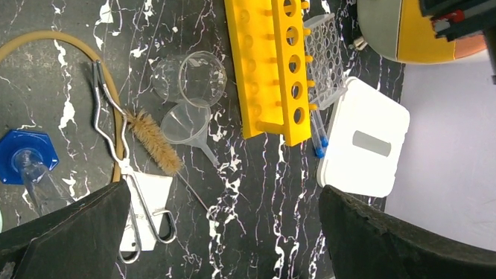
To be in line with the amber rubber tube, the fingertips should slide 6.7 inches left.
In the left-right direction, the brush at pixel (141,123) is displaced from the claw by 3.6 inches left.
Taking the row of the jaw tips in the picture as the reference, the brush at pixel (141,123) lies above it.
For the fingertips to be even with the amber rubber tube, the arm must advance 7.2 inches.
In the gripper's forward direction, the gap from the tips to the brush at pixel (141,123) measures 6.4 inches.
